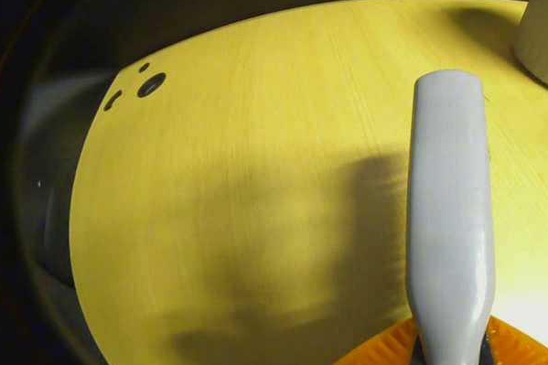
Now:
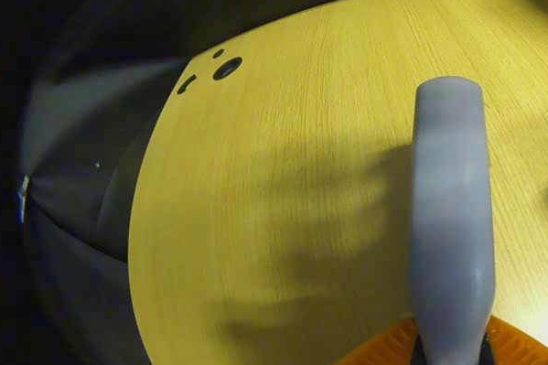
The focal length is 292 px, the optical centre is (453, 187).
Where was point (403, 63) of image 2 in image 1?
[323, 84]
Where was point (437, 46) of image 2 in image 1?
[359, 65]
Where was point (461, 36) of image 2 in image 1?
[383, 55]
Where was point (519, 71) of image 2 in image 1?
hidden
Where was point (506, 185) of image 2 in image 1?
hidden
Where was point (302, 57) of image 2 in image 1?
[224, 74]
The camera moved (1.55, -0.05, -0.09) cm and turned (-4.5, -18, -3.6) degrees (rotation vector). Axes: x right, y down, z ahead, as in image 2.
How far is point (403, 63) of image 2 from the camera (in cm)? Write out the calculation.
Match in image 1: (323, 84)
Lens distortion: too large to triangulate
Depth ≈ 27.8 cm
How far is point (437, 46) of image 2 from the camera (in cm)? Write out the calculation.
Match in image 1: (359, 65)
Lens distortion: too large to triangulate
Depth ≈ 28.8 cm
